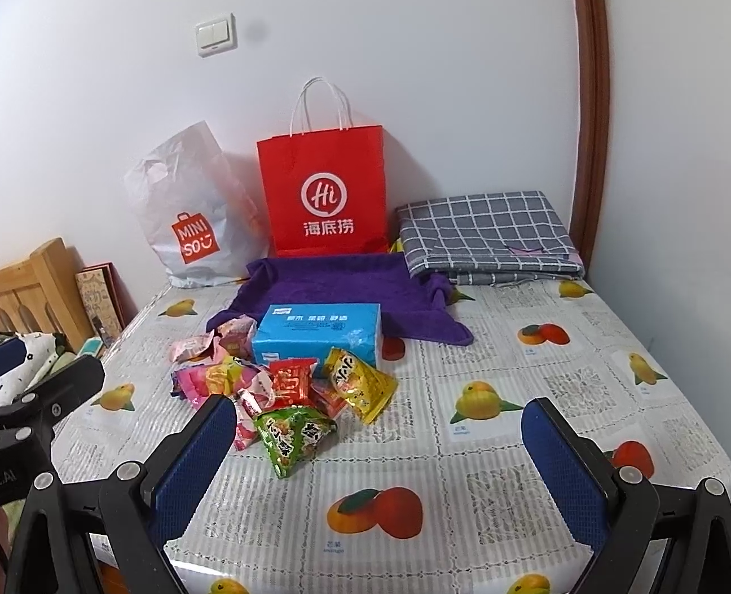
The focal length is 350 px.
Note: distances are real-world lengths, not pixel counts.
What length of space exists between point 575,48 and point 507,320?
627 mm

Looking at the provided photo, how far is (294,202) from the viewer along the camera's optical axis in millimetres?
619

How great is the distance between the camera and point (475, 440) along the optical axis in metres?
0.315

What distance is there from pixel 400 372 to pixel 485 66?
2.000 feet

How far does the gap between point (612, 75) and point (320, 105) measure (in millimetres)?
624

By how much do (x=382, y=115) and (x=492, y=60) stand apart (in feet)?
0.864

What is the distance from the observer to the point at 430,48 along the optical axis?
0.548 meters

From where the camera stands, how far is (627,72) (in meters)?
0.425

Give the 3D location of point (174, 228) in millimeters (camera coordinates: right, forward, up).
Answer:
(-384, 611, 136)

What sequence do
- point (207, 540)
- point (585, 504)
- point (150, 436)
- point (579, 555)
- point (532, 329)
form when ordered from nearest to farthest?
point (585, 504)
point (579, 555)
point (207, 540)
point (150, 436)
point (532, 329)

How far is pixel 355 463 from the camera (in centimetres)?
30.7

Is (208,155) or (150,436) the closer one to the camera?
(150,436)

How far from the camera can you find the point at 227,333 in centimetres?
40.1

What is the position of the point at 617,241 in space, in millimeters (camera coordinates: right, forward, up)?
(542, 597, 122)

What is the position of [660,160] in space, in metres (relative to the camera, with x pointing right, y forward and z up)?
(0.523, 0.415, 0.247)

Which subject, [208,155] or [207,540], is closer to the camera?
[207,540]

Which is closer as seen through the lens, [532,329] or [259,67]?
[532,329]

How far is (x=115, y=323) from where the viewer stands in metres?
0.830

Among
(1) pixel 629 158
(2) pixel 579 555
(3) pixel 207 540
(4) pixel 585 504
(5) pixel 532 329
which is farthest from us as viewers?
(1) pixel 629 158

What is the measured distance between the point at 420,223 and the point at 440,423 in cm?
44.1

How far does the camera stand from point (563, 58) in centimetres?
52.5

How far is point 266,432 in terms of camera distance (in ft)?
1.020

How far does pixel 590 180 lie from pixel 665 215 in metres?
0.234
